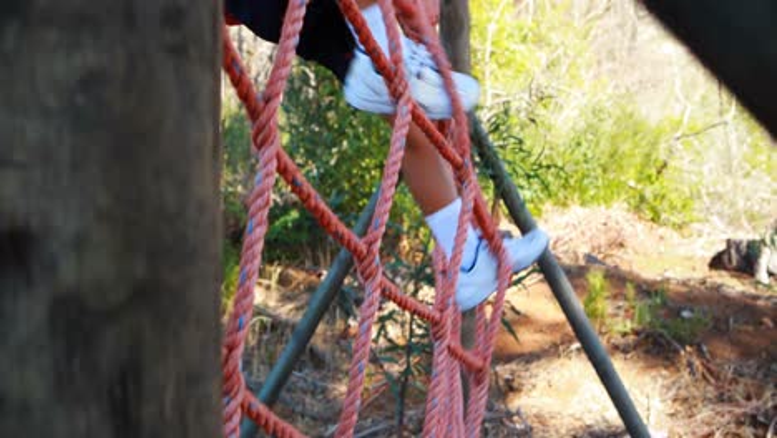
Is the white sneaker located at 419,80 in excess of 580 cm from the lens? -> no
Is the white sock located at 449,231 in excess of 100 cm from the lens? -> yes
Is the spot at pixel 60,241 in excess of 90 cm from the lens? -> yes
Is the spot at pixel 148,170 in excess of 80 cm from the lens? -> yes
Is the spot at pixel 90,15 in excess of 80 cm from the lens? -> yes
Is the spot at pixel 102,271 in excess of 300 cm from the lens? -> no
